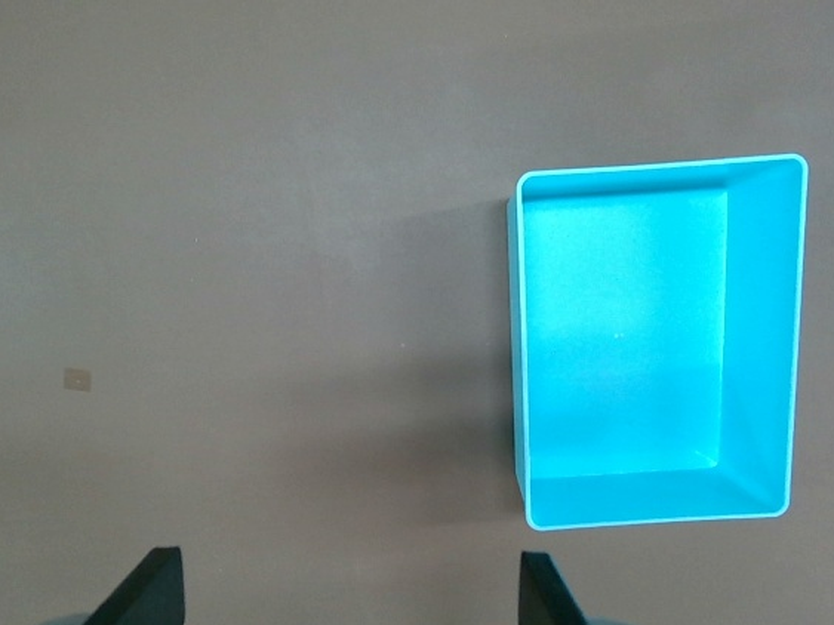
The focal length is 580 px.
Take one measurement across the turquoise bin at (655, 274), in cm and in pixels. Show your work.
Actual span: about 31.3 cm
Edge pixels: (656, 164), (666, 519)
Span in the image = sqrt((666 - 656)^2 + (519 - 164)^2) = 355 px
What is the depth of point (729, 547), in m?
0.617
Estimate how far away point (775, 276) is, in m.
0.492
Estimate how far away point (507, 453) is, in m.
0.608
